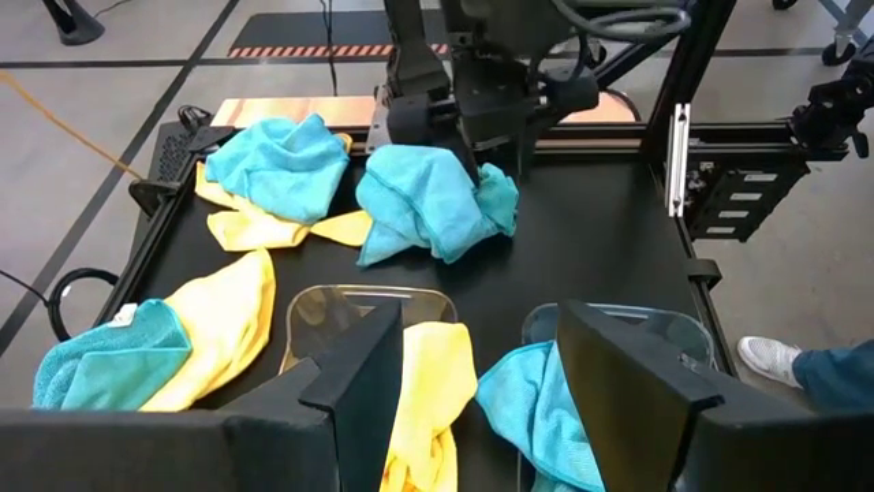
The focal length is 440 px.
* **the yellow towel at (439, 383) left-right relation to gripper:** left
* **vertical fingertip jog to the yellow towel at (439, 383) in wrist frame (cm; count down as positive):** 17.7
